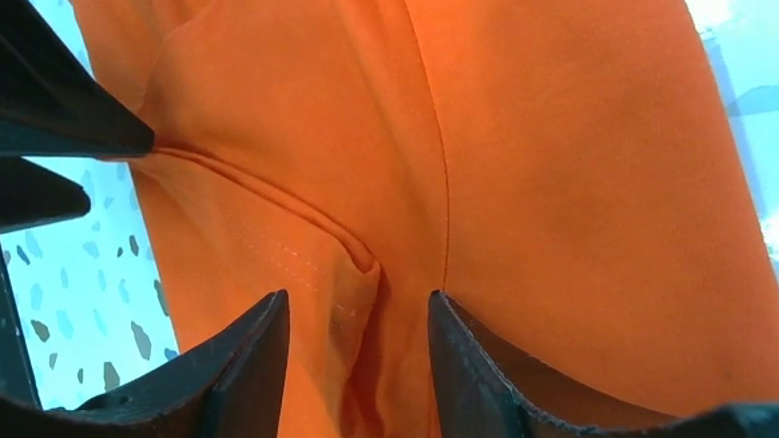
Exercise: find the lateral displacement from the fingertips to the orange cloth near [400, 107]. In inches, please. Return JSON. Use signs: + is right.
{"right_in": 0.5}
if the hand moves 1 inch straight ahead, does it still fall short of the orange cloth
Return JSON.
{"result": true}
